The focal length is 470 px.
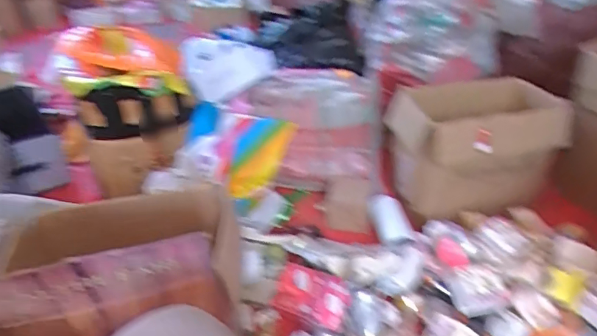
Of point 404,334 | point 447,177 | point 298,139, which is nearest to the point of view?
point 404,334

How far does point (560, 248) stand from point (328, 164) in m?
0.606

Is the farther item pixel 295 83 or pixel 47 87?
pixel 47 87

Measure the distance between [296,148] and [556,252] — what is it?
0.686 meters

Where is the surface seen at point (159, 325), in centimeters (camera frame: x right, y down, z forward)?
(-12.8, 14.5, 43.0)

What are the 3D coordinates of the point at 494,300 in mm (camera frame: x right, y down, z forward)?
(379, 256, 899)

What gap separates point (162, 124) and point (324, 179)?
0.481 meters

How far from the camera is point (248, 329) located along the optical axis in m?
0.982

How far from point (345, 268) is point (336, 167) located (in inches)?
15.86

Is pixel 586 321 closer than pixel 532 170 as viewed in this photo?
Yes

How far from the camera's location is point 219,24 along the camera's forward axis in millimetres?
2425

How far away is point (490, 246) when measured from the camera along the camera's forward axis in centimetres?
100.9

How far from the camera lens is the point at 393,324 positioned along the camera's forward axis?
37.89 inches

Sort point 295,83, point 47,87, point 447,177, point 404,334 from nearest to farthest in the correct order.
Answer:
point 404,334 < point 447,177 < point 295,83 < point 47,87

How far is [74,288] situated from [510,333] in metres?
0.788

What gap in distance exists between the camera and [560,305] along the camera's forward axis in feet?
2.858

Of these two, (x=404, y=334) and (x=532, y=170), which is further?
(x=532, y=170)

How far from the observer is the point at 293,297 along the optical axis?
0.971 metres

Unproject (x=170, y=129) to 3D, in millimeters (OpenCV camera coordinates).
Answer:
(-355, -105, 1290)

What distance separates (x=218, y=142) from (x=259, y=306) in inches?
20.17

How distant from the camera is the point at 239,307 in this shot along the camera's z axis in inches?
39.01

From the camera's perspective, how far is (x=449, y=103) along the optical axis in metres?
1.323

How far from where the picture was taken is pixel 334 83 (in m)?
1.427
